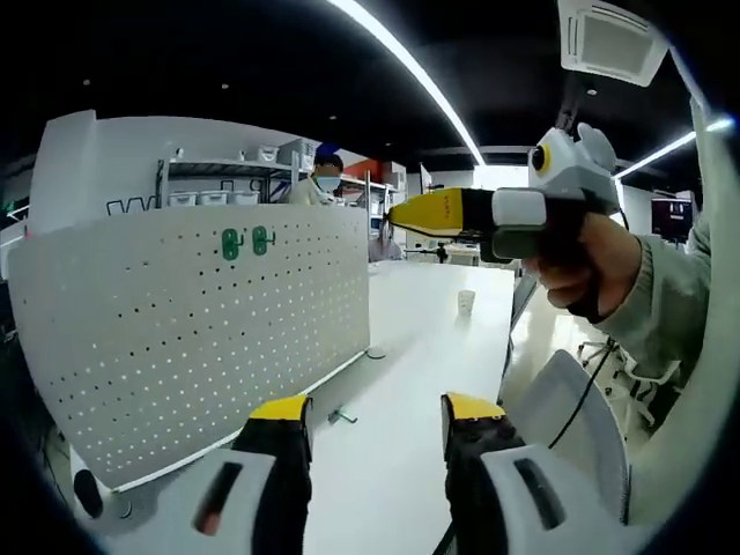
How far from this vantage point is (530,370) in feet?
5.35

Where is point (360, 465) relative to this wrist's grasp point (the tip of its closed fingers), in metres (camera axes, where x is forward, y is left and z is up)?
(0.162, 0.018, -0.217)

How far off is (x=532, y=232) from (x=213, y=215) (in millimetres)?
347

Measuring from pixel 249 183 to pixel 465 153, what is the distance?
4.55m

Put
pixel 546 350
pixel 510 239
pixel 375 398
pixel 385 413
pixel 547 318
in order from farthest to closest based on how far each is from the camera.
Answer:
pixel 547 318 → pixel 546 350 → pixel 375 398 → pixel 385 413 → pixel 510 239

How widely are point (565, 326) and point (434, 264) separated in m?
2.01

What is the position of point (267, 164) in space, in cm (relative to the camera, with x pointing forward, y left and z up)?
(229.9, 117.2, 129.9)

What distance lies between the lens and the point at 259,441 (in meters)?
0.07

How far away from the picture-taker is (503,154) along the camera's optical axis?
14.593 ft

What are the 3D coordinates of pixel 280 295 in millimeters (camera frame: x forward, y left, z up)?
(387, 155, -21)

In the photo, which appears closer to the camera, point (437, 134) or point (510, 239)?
point (510, 239)

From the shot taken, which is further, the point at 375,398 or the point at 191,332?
the point at 375,398

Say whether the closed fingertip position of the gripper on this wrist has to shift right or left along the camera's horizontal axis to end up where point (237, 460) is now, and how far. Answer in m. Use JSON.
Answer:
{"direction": "left", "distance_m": 0.040}

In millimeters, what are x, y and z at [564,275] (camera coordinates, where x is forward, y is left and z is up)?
(133, -134, 5)

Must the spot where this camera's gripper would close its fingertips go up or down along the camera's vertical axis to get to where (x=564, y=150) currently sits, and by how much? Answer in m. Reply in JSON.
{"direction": "up", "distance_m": 0.141}

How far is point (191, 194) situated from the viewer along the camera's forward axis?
157.9 cm

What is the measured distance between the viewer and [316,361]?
0.48 meters

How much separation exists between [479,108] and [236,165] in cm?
351.1

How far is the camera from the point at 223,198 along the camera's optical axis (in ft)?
6.19

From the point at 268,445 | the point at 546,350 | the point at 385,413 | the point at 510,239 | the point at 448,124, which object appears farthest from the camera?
the point at 448,124

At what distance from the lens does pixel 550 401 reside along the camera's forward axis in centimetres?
24.2

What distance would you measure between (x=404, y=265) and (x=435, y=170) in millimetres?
4891

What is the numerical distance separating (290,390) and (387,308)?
0.61 m

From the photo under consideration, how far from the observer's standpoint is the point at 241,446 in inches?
2.39

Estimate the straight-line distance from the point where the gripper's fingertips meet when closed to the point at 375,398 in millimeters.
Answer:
371

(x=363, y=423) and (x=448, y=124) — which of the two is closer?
(x=363, y=423)

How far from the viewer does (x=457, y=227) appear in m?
0.13
